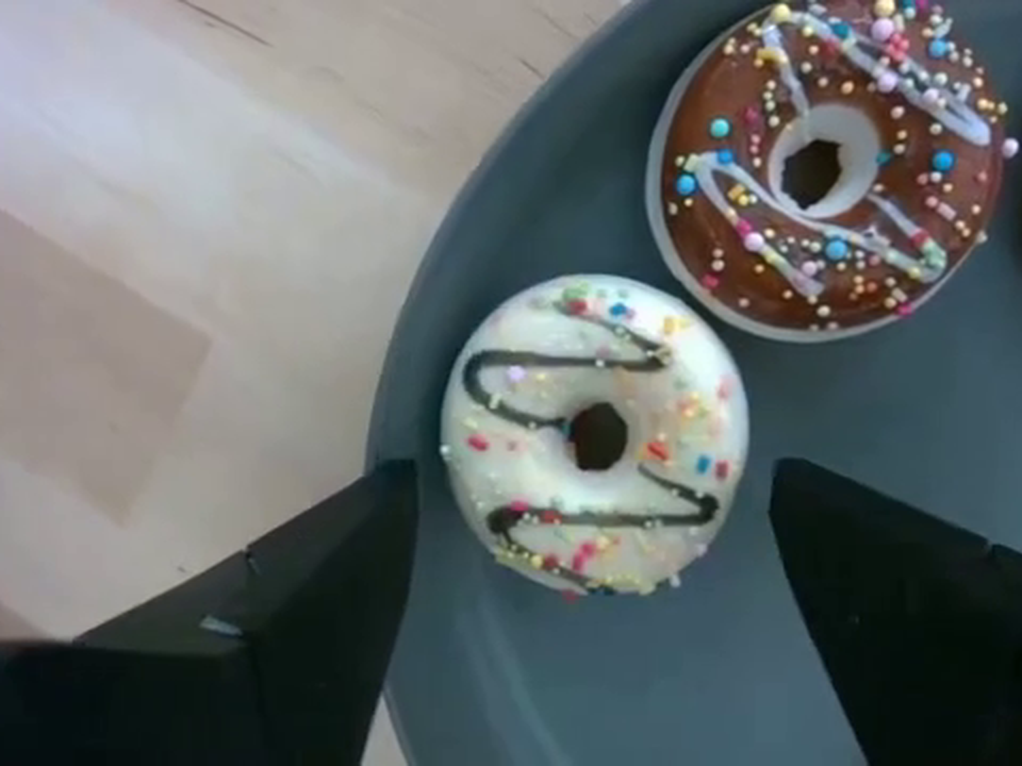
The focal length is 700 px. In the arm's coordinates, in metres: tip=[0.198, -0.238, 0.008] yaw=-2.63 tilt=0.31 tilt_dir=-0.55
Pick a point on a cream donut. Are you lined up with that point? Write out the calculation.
Cream donut: pixel (595, 435)
Where the gripper would land: (612, 497)
Error right in the picture: about -0.003 m
Error up in the picture: about 0.010 m
Picture right, in the arm's axes = (cos(yaw), sin(yaw)) = (cos(-2.63), sin(-2.63)) = (-0.872, -0.490)
Picture up, in the arm's axes = (-sin(yaw), cos(yaw)) = (0.490, -0.872)
Move = error right * picture right + error up * picture up = -0.003 * (-0.872, -0.490) + 0.010 * (0.490, -0.872) = (0.008, -0.007) m
Target = tip + move = (0.198, -0.238) + (0.008, -0.007) = (0.206, -0.245) m
Length of the move = sqrt(0.008^2 + (-0.007)^2) = 0.011 m
Lined up (within 0.02 m)? 0.011 < 0.02, so yes
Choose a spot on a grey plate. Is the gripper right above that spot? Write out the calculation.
Grey plate: pixel (763, 639)
Where the gripper would land: (612, 497)
Error right in the picture: about 0.025 m
Error up in the picture: about -0.027 m
Picture right, in the arm's axes = (cos(yaw), sin(yaw)) = (cos(-2.63), sin(-2.63)) = (-0.872, -0.490)
Picture up, in the arm's axes = (-sin(yaw), cos(yaw)) = (0.490, -0.872)
Move = error right * picture right + error up * picture up = 0.025 * (-0.872, -0.490) + (-0.027) * (0.490, -0.872) = (-0.035, 0.011) m
Target = tip + move = (0.198, -0.238) + (-0.035, 0.011) = (0.163, -0.227) m
Length of the move = sqrt((-0.035)^2 + 0.011^2) = 0.037 m
Lined up (within 0.02 m)? 0.037 >= 0.02, so no
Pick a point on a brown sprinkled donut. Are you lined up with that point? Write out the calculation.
Brown sprinkled donut: pixel (831, 158)
Where the gripper would land: (612, 497)
Error right in the picture: about 0.032 m
Error up in the picture: about 0.052 m
Picture right, in the arm's axes = (cos(yaw), sin(yaw)) = (cos(-2.63), sin(-2.63)) = (-0.872, -0.490)
Picture up, in the arm's axes = (-sin(yaw), cos(yaw)) = (0.490, -0.872)
Move = error right * picture right + error up * picture up = 0.032 * (-0.872, -0.490) + 0.052 * (0.490, -0.872) = (-0.002, -0.061) m
Target = tip + move = (0.198, -0.238) + (-0.002, -0.061) = (0.196, -0.299) m
Length of the move = sqrt((-0.002)^2 + (-0.061)^2) = 0.061 m
Lined up (within 0.02 m)? 0.061 >= 0.02, so no
